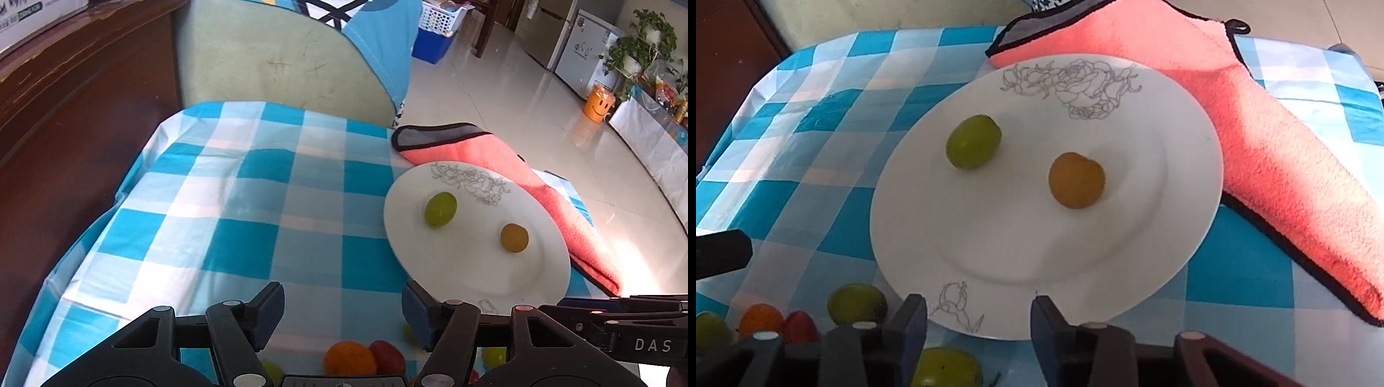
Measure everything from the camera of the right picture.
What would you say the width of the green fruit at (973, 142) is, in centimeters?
Maybe 3.7 centimeters.
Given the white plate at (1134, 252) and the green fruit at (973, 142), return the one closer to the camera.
Closer: the white plate
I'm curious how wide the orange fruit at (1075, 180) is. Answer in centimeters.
The orange fruit at (1075, 180): about 3.1 centimeters.
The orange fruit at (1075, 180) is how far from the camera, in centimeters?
22.9 centimeters, roughly.
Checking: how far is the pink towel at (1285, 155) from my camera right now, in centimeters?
Somewhere near 18.7 centimeters.
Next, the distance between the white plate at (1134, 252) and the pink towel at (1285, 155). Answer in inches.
Looks like 3.7 inches.
